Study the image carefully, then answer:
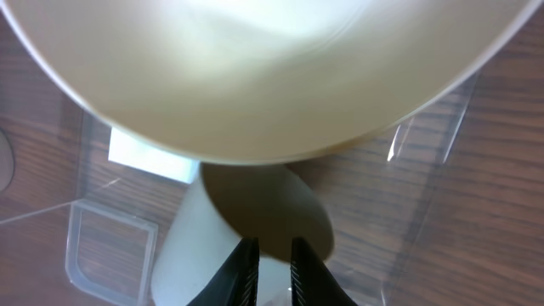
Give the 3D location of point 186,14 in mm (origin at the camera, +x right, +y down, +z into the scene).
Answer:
(-44, -73, 144)

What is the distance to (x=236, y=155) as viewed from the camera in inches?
3.20

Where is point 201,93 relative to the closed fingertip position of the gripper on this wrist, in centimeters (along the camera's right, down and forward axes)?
(-3.0, -6.1, 2.6)

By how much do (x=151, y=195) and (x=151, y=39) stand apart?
0.392 ft

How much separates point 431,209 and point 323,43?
0.119 meters

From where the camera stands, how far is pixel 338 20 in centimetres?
14.0

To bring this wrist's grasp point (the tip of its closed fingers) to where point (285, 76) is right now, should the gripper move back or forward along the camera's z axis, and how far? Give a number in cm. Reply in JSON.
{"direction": "forward", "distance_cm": 4.0}

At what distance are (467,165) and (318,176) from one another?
86 mm

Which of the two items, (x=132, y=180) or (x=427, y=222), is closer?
(x=427, y=222)

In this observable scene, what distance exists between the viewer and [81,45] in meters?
0.099

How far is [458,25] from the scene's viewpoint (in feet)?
0.265

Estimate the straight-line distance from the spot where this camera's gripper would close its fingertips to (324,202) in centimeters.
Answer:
9.2

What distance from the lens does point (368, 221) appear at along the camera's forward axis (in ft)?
0.579

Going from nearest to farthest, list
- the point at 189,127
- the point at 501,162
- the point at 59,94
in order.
the point at 189,127 < the point at 501,162 < the point at 59,94

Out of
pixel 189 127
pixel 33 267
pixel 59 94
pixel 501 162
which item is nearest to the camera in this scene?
pixel 189 127

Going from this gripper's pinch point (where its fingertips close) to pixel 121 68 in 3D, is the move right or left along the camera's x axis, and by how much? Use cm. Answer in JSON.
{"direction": "left", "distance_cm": 5.7}

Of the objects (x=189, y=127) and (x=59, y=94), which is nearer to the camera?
(x=189, y=127)

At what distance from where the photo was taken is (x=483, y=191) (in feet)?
0.527

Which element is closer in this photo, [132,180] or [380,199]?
[380,199]

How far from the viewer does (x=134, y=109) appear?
9.5cm

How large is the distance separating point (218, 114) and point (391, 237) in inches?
5.43

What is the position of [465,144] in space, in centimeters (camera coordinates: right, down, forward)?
(11.3, -0.4, 15.8)

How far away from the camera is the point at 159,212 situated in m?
0.205

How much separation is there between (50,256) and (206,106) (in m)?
0.229

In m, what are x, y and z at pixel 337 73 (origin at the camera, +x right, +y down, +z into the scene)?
(0.030, -0.034, 0.121)

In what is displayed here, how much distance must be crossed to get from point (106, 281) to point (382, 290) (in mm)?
216

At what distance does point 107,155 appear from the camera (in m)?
0.205
